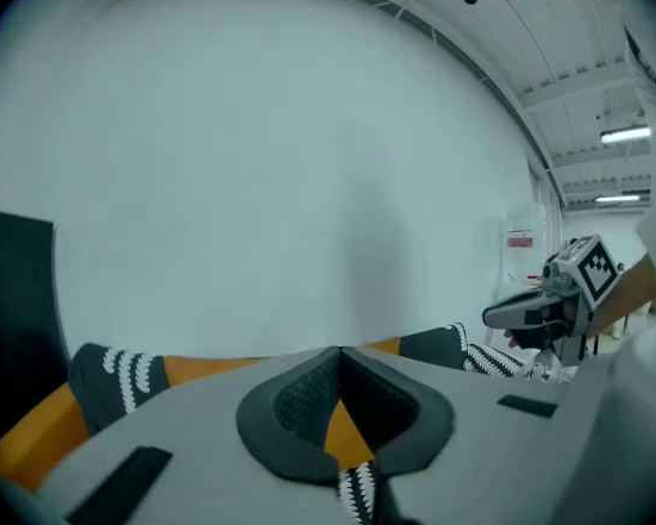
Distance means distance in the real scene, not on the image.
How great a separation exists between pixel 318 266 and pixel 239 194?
0.969 feet

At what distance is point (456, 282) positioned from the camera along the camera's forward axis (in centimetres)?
73.4

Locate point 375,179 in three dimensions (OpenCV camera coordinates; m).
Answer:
(0.161, -0.286, 0.569)

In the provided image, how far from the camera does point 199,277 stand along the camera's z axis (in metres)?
0.423

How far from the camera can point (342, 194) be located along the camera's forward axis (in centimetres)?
53.5

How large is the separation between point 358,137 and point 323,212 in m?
0.309

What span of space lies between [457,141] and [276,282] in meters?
1.119

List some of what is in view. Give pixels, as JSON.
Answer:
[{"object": "cushion", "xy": [218, 368]}]

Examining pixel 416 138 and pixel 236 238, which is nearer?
pixel 236 238

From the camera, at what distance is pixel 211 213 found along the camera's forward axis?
423mm

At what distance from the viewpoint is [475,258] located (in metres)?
0.785

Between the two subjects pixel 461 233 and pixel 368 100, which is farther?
pixel 461 233

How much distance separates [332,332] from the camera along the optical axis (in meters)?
0.549

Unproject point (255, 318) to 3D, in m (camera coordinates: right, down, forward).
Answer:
(-0.202, 0.156, 0.475)

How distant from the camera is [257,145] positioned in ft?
1.460

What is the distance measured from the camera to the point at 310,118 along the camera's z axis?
48.4 centimetres

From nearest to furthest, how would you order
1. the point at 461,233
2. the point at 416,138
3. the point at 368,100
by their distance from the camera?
the point at 368,100
the point at 416,138
the point at 461,233

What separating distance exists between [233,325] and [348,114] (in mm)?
768
